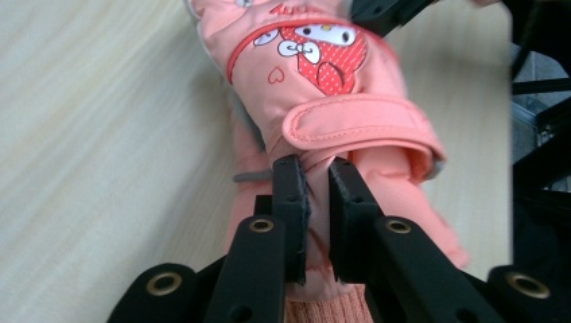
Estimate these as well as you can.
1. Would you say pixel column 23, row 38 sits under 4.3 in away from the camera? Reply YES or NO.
NO
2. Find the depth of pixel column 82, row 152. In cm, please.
Roughly 16.6 cm
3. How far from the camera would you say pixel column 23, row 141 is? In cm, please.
Roughly 16.1 cm
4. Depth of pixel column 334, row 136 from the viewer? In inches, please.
Roughly 3.8 in
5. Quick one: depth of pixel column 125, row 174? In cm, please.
Roughly 16.8 cm
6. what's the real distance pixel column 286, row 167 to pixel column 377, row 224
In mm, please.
Roughly 36 mm
